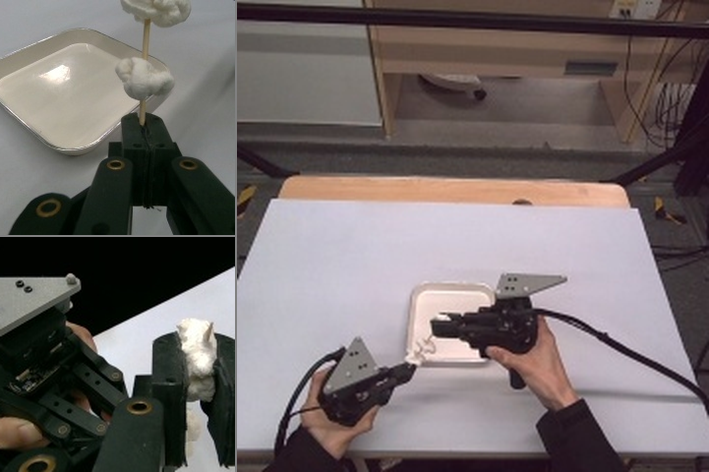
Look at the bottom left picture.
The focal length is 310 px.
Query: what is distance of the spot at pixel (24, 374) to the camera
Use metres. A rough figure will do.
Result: 0.20
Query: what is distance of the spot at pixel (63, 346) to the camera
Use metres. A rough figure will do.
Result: 0.20
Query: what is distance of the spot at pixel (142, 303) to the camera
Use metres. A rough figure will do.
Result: 1.00
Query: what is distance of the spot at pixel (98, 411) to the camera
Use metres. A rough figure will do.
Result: 0.22
